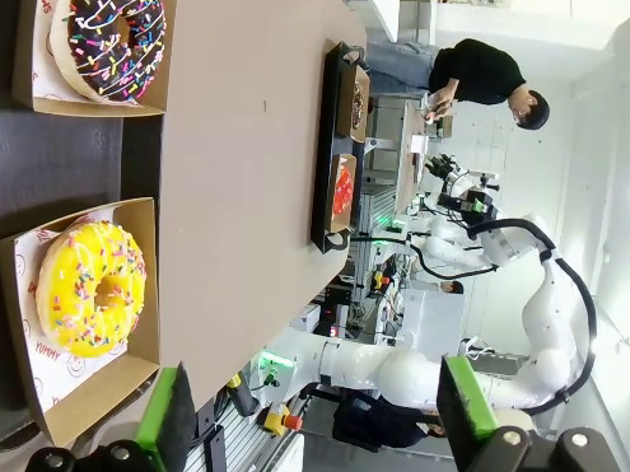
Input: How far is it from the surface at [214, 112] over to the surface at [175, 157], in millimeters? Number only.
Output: 79
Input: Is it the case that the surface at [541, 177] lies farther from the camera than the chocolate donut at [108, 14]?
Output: Yes
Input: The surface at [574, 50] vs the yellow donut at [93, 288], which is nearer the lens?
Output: yellow donut at [93, 288]
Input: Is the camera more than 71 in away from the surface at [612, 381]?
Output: Yes
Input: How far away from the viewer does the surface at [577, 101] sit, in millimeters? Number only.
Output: 4122
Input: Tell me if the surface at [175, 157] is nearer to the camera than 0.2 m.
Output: No
